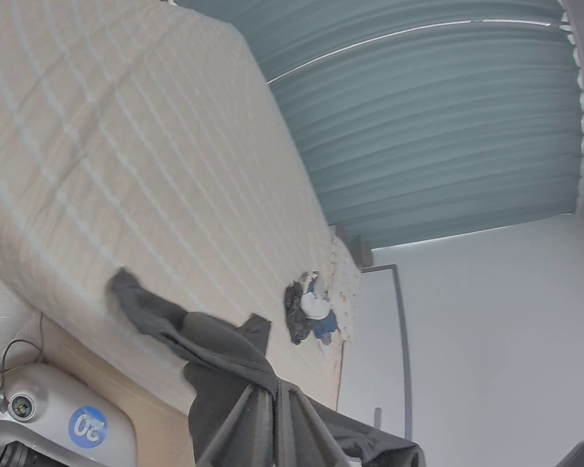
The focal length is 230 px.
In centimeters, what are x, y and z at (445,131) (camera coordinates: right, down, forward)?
(114.8, -79.1, 148.3)

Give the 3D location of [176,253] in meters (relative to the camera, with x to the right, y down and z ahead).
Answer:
(-0.246, 0.038, 0.445)

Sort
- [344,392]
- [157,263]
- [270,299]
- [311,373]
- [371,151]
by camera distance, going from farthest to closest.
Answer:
[371,151] > [344,392] > [311,373] > [270,299] > [157,263]

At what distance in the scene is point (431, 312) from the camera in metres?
1.385

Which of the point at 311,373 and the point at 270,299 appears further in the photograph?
the point at 311,373

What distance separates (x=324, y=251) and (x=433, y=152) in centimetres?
116.9

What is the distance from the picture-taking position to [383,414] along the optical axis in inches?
37.10

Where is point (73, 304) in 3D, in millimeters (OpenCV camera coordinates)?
(-343, 99, 247)

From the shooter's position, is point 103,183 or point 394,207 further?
point 394,207

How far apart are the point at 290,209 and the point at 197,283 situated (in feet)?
2.339

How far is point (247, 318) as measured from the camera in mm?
611

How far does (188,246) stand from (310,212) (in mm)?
1009

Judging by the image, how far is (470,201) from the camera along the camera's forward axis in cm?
171.6

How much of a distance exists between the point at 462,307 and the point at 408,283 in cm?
46.0

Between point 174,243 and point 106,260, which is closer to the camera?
point 106,260

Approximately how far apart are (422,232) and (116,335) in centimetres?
229.4

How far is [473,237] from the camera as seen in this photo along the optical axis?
1.782m

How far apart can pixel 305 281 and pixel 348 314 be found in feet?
2.054

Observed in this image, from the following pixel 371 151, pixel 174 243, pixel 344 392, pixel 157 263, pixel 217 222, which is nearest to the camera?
pixel 157 263

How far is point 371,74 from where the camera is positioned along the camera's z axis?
140.3 cm

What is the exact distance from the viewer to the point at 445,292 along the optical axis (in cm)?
146.9

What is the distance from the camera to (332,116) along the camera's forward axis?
5.349 ft

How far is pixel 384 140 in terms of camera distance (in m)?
1.645
